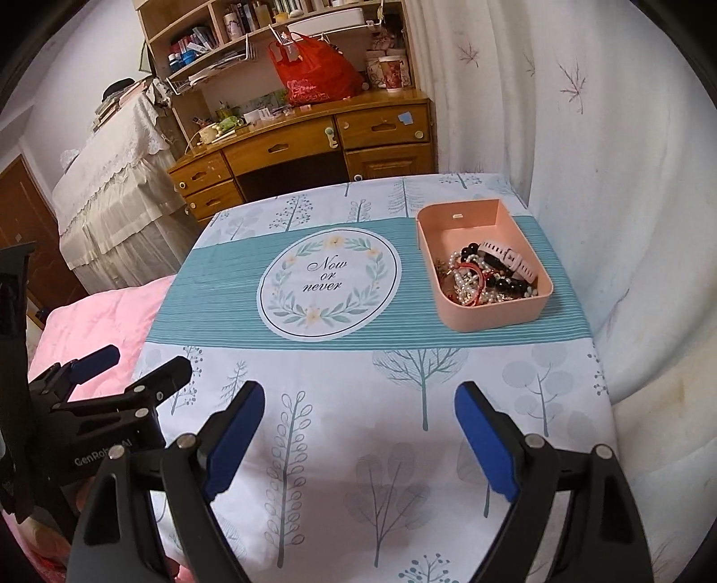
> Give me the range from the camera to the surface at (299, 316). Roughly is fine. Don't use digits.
three hundred thirty-nine millimetres
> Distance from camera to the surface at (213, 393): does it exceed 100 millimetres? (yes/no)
yes
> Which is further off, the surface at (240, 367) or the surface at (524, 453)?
the surface at (240, 367)
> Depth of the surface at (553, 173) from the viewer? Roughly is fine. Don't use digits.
two hundred sixty-nine millimetres
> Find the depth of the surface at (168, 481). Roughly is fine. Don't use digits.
fifty millimetres
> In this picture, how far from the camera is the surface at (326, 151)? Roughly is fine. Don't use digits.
nine hundred thirty-eight millimetres
